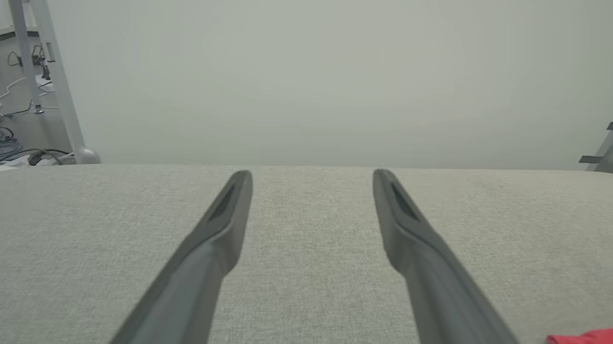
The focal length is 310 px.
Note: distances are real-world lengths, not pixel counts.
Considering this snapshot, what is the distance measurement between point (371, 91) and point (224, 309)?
49.0cm

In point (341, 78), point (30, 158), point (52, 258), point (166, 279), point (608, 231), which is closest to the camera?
point (166, 279)

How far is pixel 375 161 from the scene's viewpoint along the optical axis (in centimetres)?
68.8

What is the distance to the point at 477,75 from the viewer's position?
597 millimetres

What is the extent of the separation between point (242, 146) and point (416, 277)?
59.7 cm

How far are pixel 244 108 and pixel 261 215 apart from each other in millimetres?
335

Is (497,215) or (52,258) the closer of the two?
(52,258)

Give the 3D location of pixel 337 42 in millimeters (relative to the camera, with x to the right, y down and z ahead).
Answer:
(56, -233, 540)

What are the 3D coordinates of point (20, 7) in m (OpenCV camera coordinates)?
(-1.059, -0.611, 1.030)

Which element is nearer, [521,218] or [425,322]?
[425,322]

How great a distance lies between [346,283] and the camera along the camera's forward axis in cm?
25.7

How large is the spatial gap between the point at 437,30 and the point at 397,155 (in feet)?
0.864

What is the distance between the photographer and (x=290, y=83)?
0.574 m

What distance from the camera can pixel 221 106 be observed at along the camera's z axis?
0.590m

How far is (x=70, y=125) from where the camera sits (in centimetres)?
59.3

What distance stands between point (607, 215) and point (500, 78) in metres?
0.324

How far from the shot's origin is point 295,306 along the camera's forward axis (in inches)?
9.23

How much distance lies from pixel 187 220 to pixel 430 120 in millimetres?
534

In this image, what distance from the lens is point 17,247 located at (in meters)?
0.256

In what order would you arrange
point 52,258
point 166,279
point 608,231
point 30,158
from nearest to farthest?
point 166,279 < point 52,258 < point 608,231 < point 30,158

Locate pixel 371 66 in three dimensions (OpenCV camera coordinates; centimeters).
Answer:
(12.2, -20.0, 56.9)

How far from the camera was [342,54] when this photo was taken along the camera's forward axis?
0.552 meters

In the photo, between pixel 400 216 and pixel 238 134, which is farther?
pixel 238 134
